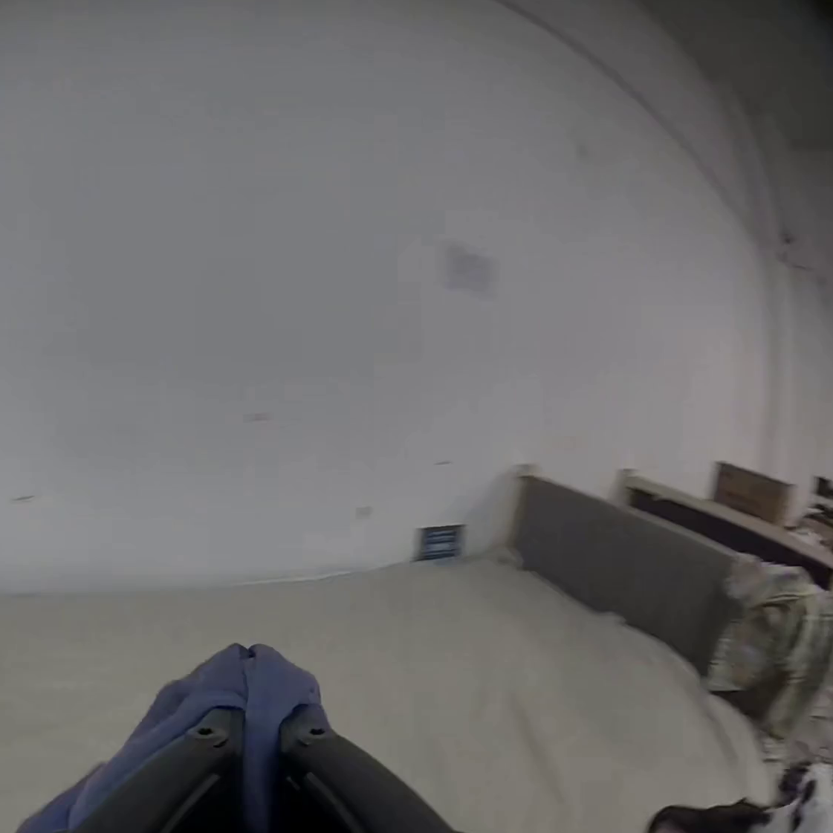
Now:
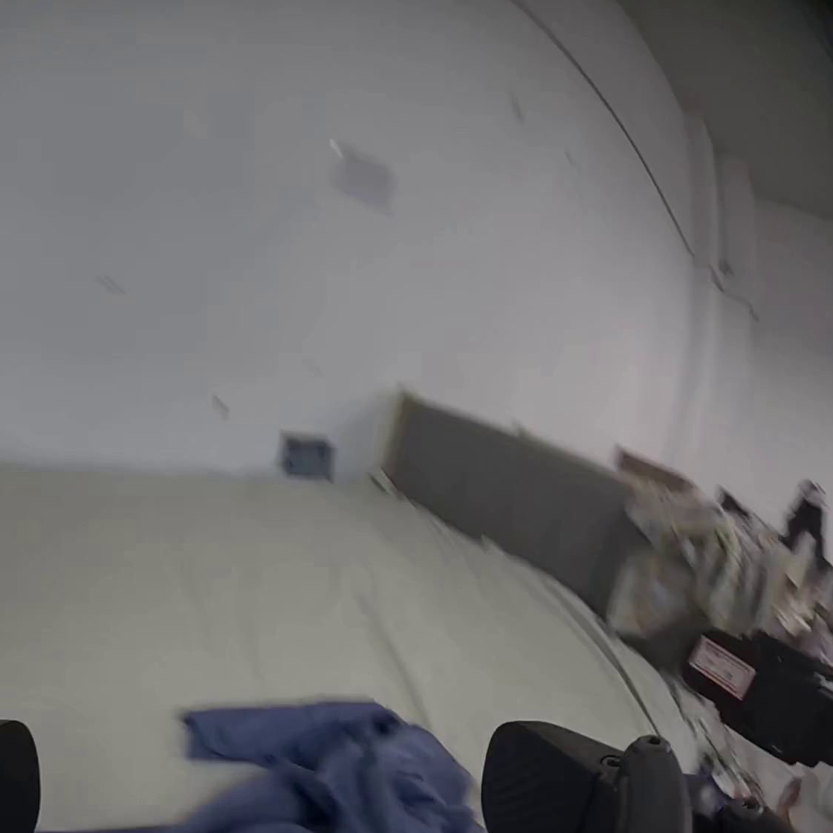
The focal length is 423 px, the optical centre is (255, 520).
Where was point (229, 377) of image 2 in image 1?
[366, 483]
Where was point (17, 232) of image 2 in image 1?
[152, 371]
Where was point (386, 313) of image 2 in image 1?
[496, 394]
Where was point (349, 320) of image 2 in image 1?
[465, 409]
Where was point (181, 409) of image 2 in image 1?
[326, 518]
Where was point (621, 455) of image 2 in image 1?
[720, 471]
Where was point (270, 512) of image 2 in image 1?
[421, 613]
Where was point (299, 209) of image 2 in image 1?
[407, 310]
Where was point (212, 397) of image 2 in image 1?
[353, 503]
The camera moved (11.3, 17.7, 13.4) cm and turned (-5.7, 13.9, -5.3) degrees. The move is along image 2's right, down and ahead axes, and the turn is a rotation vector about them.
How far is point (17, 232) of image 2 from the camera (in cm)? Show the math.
In image 1: (152, 371)
Lens distortion: too large to triangulate
Depth ≈ 75.2 cm
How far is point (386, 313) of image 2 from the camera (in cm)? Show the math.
In image 1: (496, 394)
Lens distortion: too large to triangulate
Depth ≈ 123.1 cm
